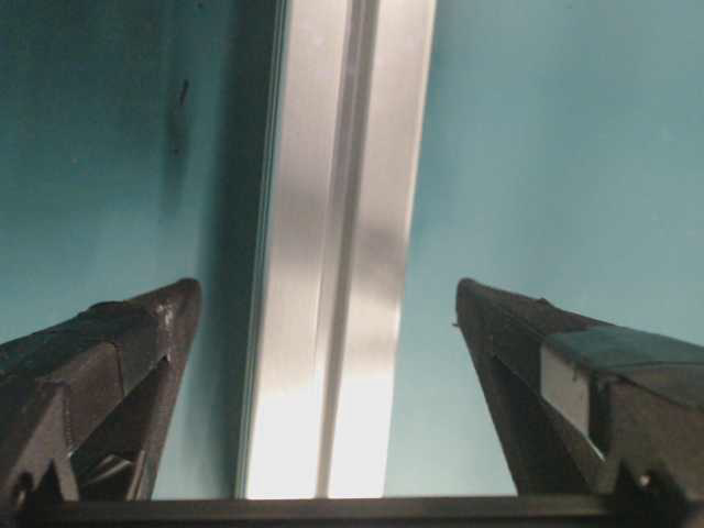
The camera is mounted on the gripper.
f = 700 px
1. How far do you reckon point (85, 179) is from point (391, 167)? Measure in inches. Return JSON.
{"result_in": 3.4}
2. How far do you reckon point (530, 212) is from point (483, 444)? Measure in inches. Return JSON.
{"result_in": 2.9}
3. How far do you reckon point (490, 469) is from point (52, 279)? Measure in inches. Return JSON.
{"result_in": 5.5}
4. Let me know whether point (85, 179) is farther from the camera than 20 inches. Return JSON.
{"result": false}
5. Which is the more faraway one, point (490, 469) or point (52, 279)? Return JSON.
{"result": "point (490, 469)"}
6. At what distance from the camera does point (483, 444) appear? Measure in inches. Return JSON.
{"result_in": 8.5}
7. Tell me the distance from the viewpoint to point (193, 254). Measure in inches. Return JSON.
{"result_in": 7.4}
